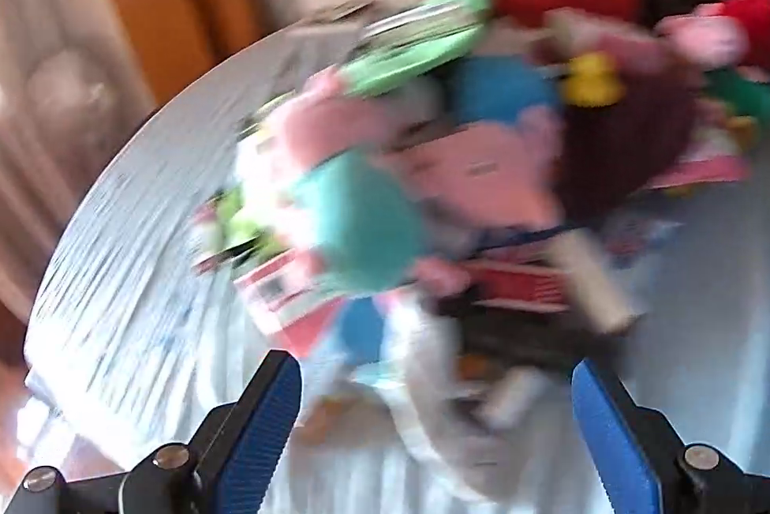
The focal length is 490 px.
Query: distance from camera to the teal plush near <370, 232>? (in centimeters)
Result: Looks like 32.2 centimeters.
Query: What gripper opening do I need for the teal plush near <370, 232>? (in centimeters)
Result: Around 7.5 centimeters across.
